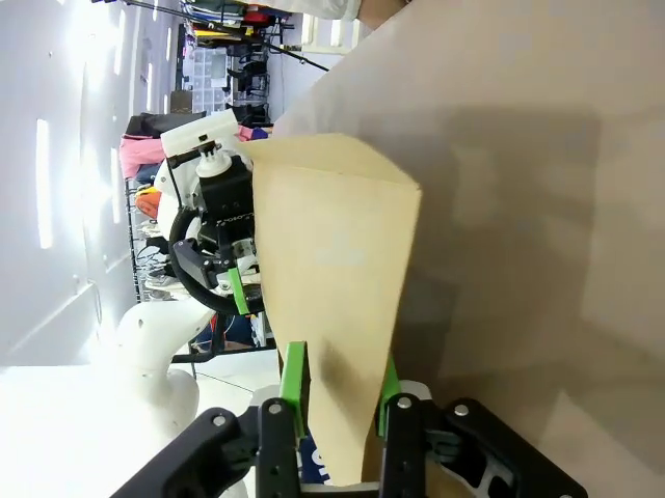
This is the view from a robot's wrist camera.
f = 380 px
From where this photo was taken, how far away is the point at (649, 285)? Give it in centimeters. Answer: Somewhere near 9.4cm.
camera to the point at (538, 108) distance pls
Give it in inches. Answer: Somewhere near 5.3in.
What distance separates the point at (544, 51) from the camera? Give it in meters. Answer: Depth: 0.122m.
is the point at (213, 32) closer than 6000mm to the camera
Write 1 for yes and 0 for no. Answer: 1
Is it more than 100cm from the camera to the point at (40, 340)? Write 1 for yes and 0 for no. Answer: 1
